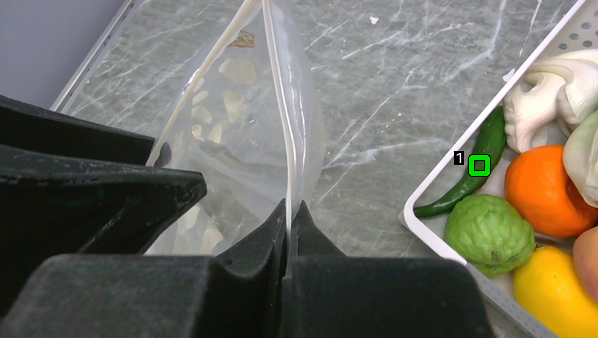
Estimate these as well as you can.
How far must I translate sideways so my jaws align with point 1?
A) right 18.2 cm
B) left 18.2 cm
A)
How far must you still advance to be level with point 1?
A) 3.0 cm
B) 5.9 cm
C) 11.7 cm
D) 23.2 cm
C)
